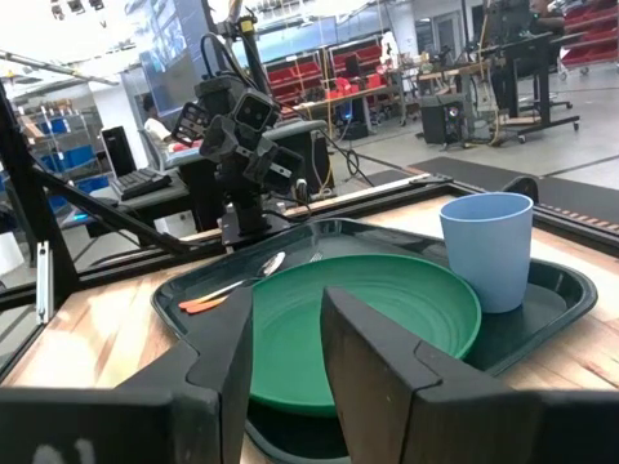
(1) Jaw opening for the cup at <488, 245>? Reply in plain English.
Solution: Best guess: 7.3 cm.
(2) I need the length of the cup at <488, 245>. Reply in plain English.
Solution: 12.3 cm or so.
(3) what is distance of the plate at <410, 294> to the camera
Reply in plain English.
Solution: About 42.9 cm from the camera.
